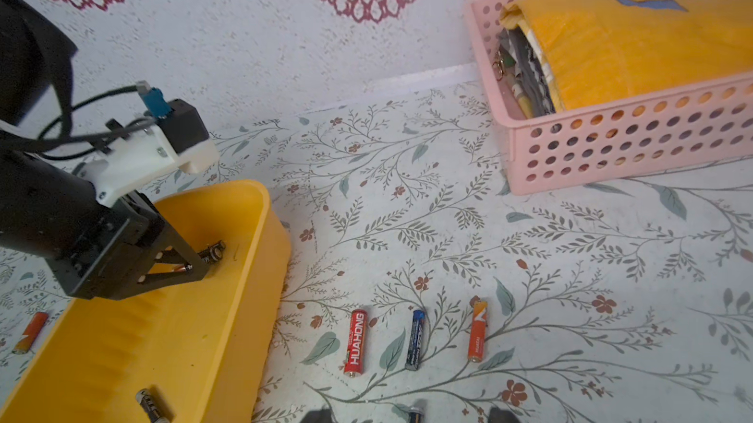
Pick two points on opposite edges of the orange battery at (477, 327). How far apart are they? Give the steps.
True size ~ 4.3 cm
Edges: (474, 362), (481, 301)
Size in the image = sqrt((481 - 474)**2 + (362 - 301)**2) = 61 px
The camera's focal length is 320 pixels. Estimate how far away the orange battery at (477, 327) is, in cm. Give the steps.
Depth = focal length * true size / size in the image = 320 * 4.3 / 61 = 22.6 cm
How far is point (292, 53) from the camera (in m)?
0.472
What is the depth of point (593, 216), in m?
0.281
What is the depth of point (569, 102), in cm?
25.0
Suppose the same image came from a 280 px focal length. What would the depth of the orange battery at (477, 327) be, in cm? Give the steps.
Depth = focal length * true size / size in the image = 280 * 4.3 / 61 = 19.7 cm
